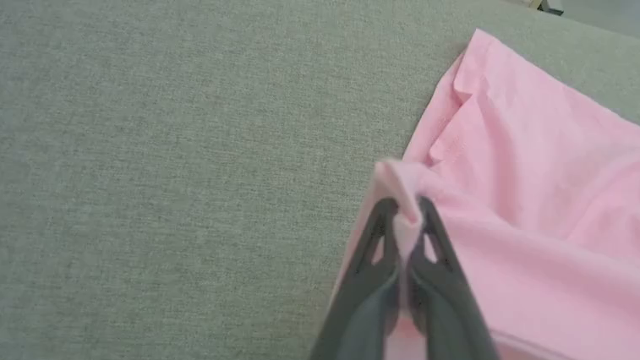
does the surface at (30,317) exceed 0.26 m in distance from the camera No.
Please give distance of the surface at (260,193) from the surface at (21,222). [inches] 4.2 in.
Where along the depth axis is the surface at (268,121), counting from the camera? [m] 0.248 m.
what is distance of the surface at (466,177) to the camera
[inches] 9.5 in.
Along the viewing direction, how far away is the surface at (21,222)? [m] 0.211 m.
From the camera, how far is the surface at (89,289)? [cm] 19.8 cm.
